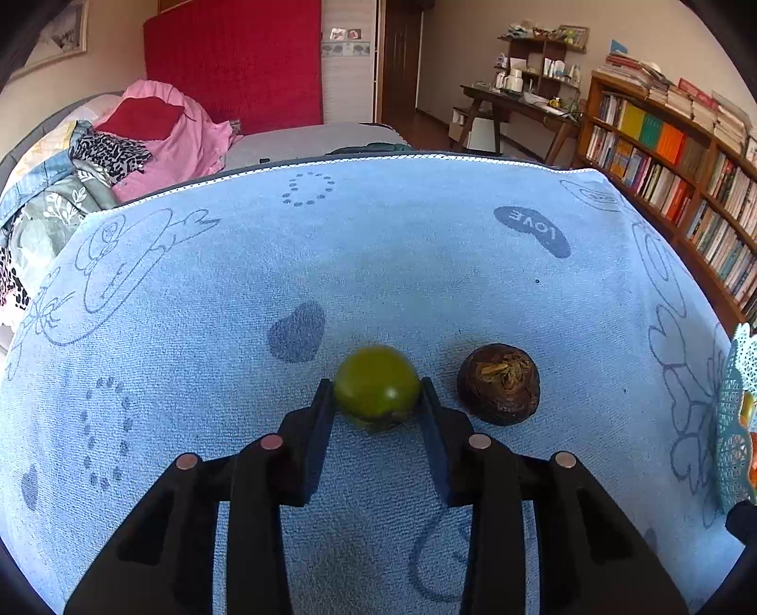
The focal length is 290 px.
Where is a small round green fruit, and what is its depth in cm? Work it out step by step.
Location: (375, 374)
Edges: (333, 385), (418, 380)
Size in pixels = sqrt((418 - 333)^2 + (385 - 380)^2) = 85 px
Actual size ≈ 3.3 cm
Distance from the camera = focal length * actual size / size in pixels = 290 * 3.3 / 85 = 11.3 cm
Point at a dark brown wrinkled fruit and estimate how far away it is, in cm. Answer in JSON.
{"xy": [499, 384], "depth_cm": 11.3}
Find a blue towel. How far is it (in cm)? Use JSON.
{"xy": [379, 265], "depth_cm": 18.2}
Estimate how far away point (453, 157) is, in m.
0.327
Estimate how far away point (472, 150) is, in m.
2.307
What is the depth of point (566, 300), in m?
0.171
